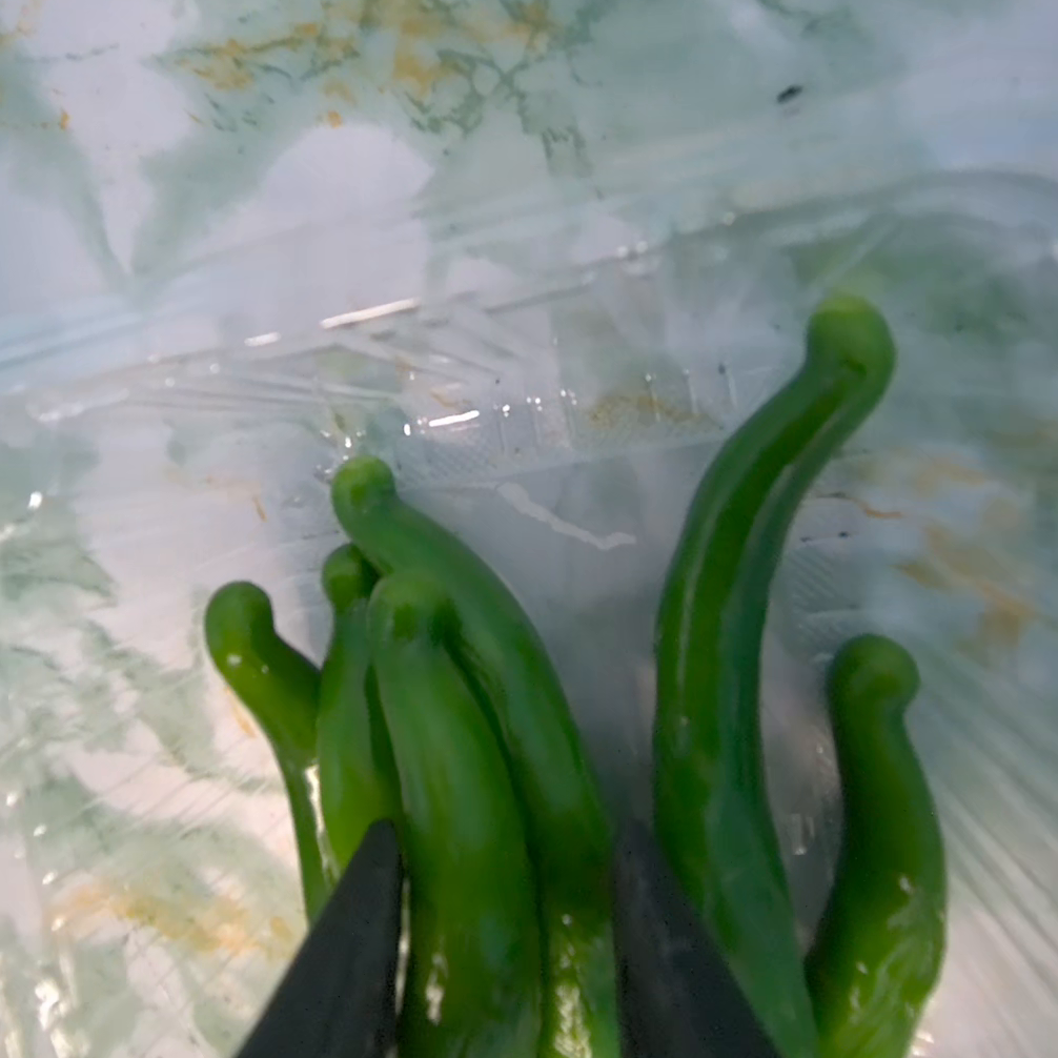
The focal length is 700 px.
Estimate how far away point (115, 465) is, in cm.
14.3
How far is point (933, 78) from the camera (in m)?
0.104
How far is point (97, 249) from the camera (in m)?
0.139
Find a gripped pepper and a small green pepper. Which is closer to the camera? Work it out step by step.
Gripped pepper: pixel (470, 1017), depth ≈ 7.9 cm
Small green pepper: pixel (407, 544), depth ≈ 11.4 cm
Comparison: 7.9 < 11.4
Closer: gripped pepper
